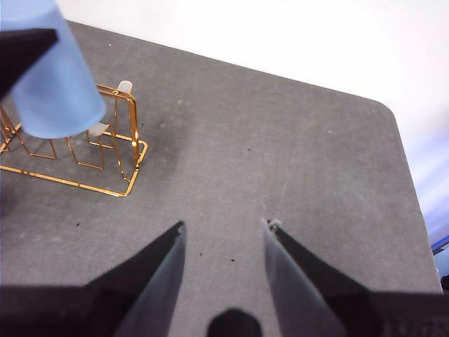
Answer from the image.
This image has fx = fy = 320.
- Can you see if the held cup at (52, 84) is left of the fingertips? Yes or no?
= yes
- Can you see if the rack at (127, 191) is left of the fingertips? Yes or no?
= yes
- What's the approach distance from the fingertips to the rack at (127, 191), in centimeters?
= 37
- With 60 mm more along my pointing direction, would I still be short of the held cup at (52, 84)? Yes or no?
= yes
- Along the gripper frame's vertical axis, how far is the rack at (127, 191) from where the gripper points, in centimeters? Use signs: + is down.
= 16
